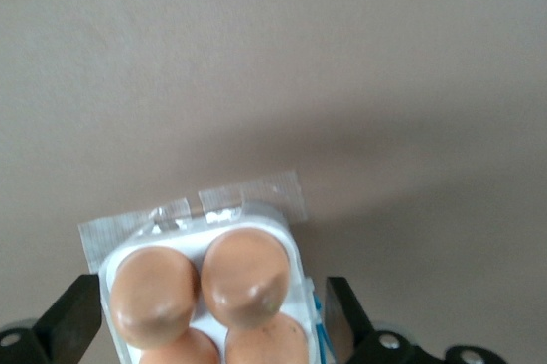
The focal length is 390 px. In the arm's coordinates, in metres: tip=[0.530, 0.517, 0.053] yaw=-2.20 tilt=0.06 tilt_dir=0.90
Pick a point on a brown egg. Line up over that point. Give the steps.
Brown egg: pixel (154, 290)
Where the gripper would land: (219, 272)
Gap right in the image ≈ -0.028 m
Gap up in the image ≈ -0.004 m
Image right, in the arm's axes = (cos(yaw), sin(yaw)) = (cos(-2.20), sin(-2.20)) = (-0.589, -0.808)
Image up, in the arm's axes = (-sin(yaw), cos(yaw)) = (0.808, -0.589)
Move = gap right × image right + gap up × image up = -0.028 × (-0.589, -0.808) + (-0.004) × (0.808, -0.589) = (0.013, 0.025) m
Goal = tip + move = (0.530, 0.517) + (0.013, 0.025) = (0.543, 0.542) m
Distance to move = √(0.013² + 0.025²) = 0.028 m
Already lined up (within 0.02 m)? 0.028 ≥ 0.02, so no
